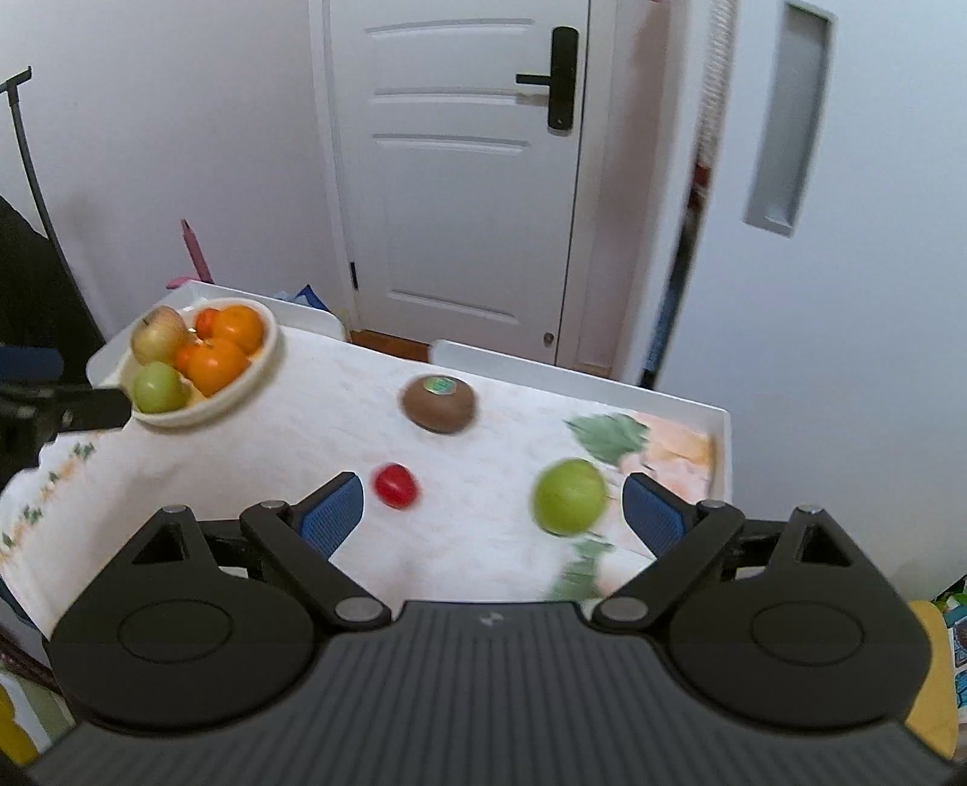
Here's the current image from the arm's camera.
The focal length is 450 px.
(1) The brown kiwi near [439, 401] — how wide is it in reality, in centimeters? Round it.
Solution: 7
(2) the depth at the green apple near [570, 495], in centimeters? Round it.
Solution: 28
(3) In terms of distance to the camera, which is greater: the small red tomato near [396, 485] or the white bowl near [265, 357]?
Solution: white bowl
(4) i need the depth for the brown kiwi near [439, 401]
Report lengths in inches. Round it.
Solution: 14
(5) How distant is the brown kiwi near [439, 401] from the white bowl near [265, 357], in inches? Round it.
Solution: 7
